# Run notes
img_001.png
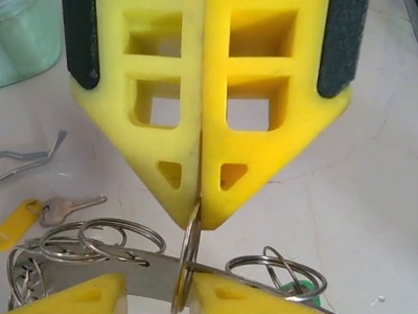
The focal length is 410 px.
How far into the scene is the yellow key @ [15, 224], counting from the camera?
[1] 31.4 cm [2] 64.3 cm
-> [1]
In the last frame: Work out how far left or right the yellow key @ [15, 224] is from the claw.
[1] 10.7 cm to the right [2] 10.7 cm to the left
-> [2]
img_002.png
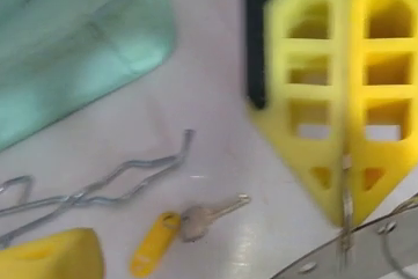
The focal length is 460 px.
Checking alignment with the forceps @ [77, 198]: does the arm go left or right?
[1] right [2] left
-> [2]
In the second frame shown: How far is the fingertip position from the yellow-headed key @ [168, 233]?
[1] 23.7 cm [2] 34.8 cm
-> [1]
